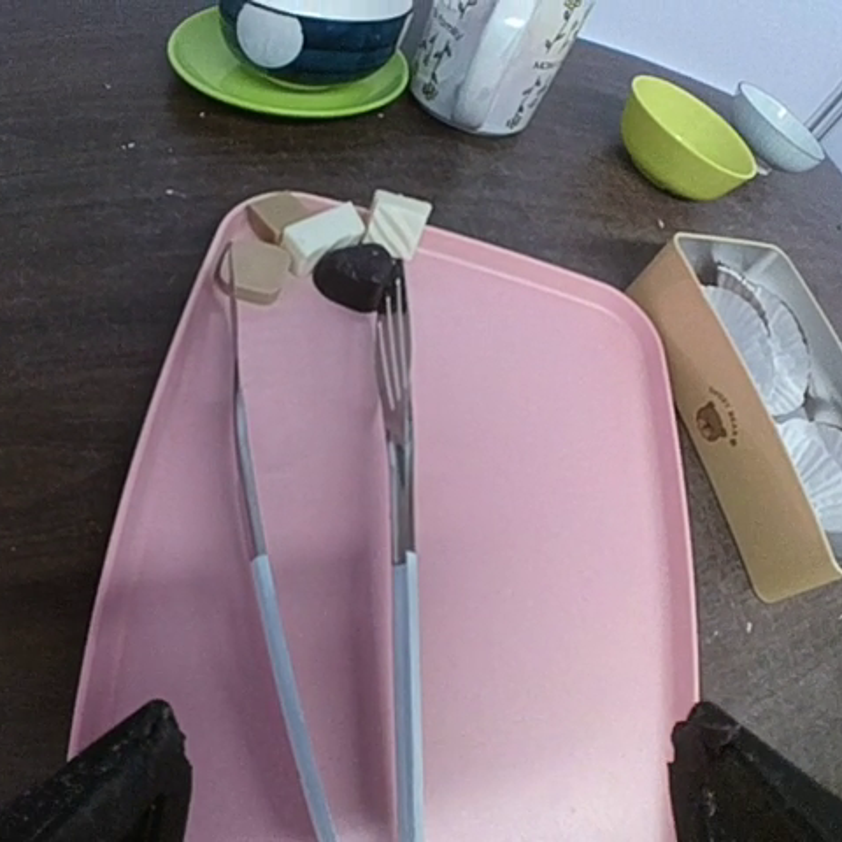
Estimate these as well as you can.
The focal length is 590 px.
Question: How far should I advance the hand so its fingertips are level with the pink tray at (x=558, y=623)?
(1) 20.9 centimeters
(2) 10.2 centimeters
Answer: 2

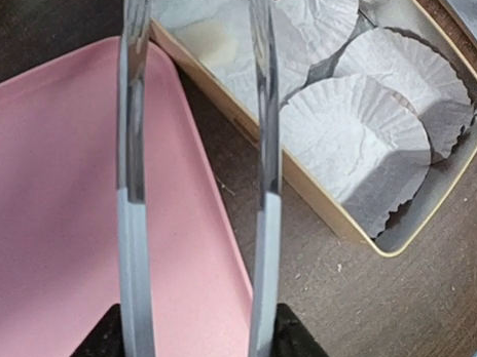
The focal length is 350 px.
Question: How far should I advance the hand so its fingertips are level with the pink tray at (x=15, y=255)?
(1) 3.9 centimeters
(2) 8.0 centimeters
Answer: 2

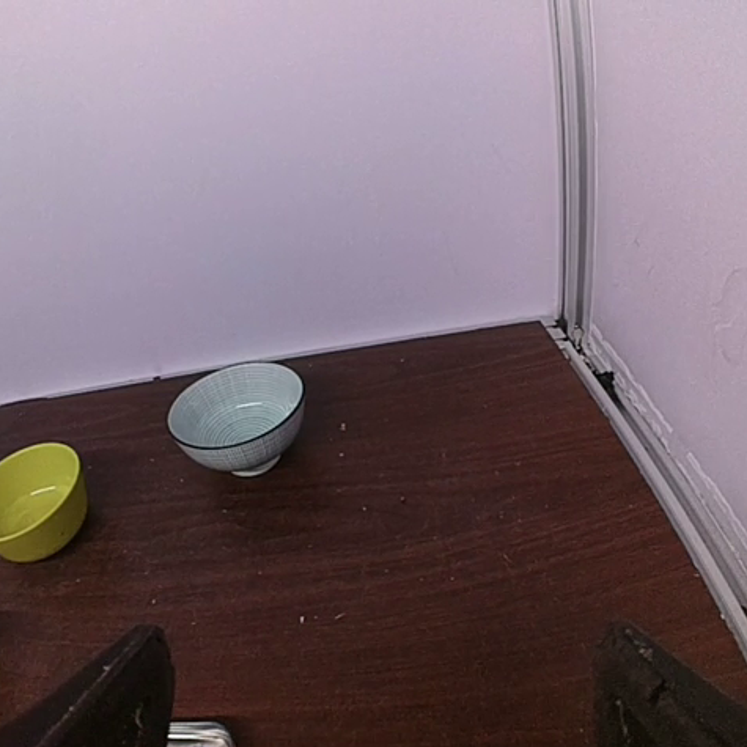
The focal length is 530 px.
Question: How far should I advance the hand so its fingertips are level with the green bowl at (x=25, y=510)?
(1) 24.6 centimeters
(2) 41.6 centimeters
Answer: 1

